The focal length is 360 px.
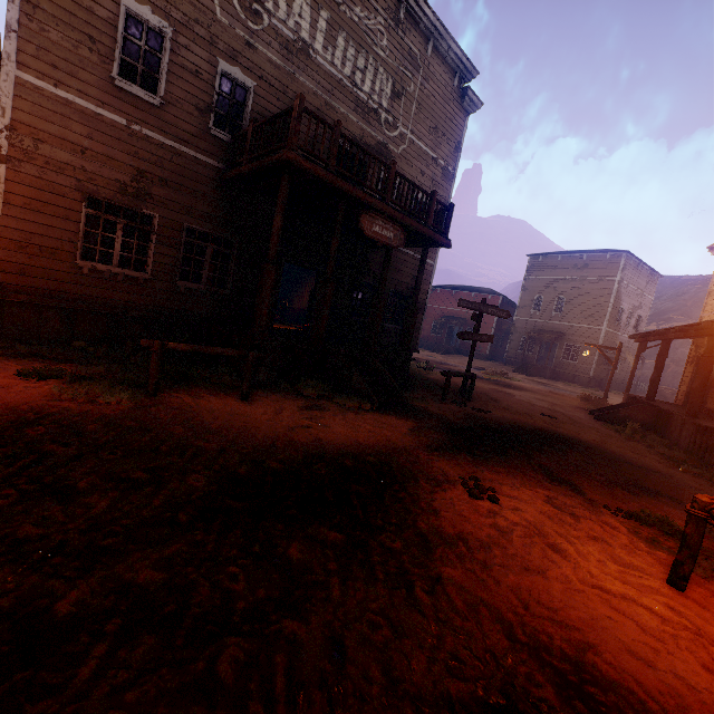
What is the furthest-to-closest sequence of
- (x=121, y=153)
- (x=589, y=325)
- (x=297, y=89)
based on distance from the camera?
(x=589, y=325)
(x=297, y=89)
(x=121, y=153)

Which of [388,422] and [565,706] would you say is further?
[388,422]

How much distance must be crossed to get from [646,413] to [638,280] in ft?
79.0

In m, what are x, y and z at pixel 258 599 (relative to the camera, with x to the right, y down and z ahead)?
(-0.64, 1.58, 2.32)

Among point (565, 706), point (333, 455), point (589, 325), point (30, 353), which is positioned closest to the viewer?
point (565, 706)

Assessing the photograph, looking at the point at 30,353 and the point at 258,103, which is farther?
the point at 258,103

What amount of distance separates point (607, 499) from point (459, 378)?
40.7 feet

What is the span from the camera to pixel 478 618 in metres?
2.53

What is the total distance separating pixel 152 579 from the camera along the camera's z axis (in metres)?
2.29

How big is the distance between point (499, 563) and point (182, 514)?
280 centimetres

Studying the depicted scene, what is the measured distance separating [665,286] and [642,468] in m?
77.6

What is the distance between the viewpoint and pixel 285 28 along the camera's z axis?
953cm

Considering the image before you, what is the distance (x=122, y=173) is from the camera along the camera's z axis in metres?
7.84

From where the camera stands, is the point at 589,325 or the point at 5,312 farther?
the point at 589,325

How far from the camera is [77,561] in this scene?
7.61ft

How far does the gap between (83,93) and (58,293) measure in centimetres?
406

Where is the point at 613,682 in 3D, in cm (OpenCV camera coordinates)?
(161, 204, 224)

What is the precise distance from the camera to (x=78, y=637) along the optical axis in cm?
184

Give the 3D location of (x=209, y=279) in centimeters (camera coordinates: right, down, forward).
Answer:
(-493, -258, 1190)

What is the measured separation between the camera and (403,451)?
5.64 meters

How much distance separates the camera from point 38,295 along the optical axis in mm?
7344

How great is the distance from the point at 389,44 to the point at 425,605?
50.8 ft

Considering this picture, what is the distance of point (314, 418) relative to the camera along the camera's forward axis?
6406 mm
